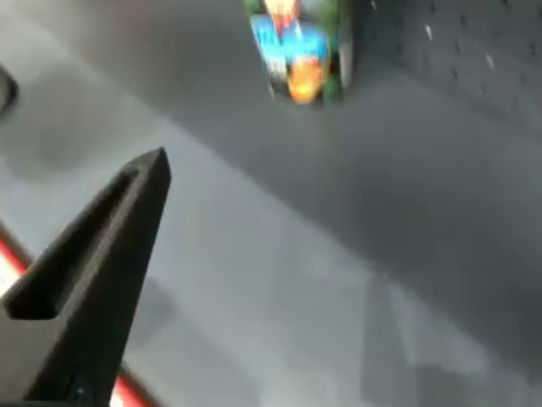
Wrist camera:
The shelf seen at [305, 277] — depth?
approx. 33.3 cm
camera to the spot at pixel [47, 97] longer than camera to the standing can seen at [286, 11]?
yes
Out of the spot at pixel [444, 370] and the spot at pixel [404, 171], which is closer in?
the spot at pixel [444, 370]
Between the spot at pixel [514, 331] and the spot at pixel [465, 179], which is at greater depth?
the spot at pixel [465, 179]
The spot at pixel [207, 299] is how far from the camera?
approx. 33.8 cm
